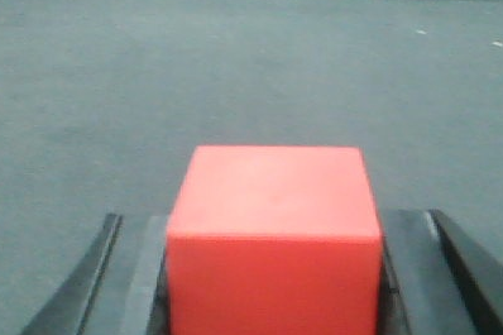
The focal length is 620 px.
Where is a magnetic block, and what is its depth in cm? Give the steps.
Position in the image: (276, 281)
Edge pixels: (166, 273), (381, 277)
Span in pixels = sqrt((381 - 166)^2 + (277 - 273)^2) = 215 px
Real span: about 3.3 cm
Depth = focal length * real span / span in pixels = 620 * 3.3 / 215 = 9.5 cm
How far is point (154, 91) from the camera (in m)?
0.653
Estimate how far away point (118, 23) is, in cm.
81.7
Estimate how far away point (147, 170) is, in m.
0.527
